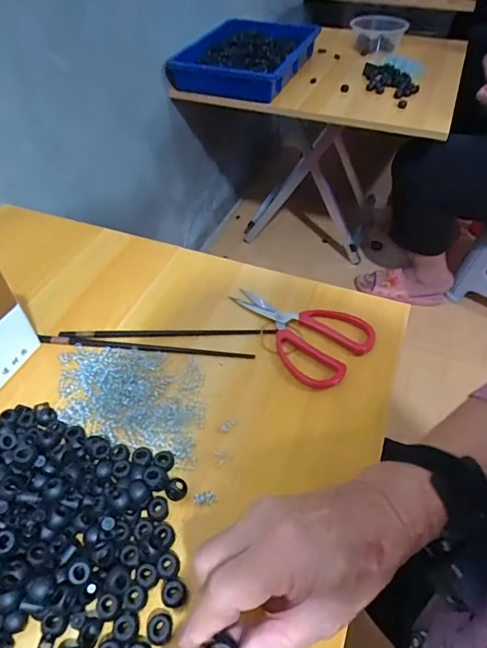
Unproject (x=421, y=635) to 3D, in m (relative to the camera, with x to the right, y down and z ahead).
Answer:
(0.152, 0.266, 0.368)

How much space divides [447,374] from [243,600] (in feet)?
3.013

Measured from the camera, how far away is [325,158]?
134.9cm

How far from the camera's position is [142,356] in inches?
17.63

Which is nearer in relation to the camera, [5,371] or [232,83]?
[5,371]

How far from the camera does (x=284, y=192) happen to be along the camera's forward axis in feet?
4.373

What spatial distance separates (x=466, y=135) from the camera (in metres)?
0.901

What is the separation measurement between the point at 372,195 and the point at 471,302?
0.501m

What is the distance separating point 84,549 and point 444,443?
26.9cm

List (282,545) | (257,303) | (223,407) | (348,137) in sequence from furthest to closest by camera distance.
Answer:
1. (348,137)
2. (257,303)
3. (223,407)
4. (282,545)

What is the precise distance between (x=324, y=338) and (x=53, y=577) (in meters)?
0.319

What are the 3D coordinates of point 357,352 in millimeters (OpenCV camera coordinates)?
(119, 30, 452)

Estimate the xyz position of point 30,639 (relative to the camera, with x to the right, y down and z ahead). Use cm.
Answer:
(-15.0, 22.3, 30.4)

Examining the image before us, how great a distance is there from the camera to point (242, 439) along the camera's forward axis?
38.9cm

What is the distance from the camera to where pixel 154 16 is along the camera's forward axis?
783mm

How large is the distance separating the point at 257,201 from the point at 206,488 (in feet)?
4.971

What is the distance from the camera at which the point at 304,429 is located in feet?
1.302

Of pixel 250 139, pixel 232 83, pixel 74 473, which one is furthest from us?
pixel 250 139

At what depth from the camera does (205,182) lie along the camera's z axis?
127.5cm

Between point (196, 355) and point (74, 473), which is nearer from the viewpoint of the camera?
point (74, 473)

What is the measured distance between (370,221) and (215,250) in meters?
0.609

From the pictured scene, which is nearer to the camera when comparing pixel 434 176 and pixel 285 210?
pixel 434 176

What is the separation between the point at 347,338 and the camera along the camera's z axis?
460 mm
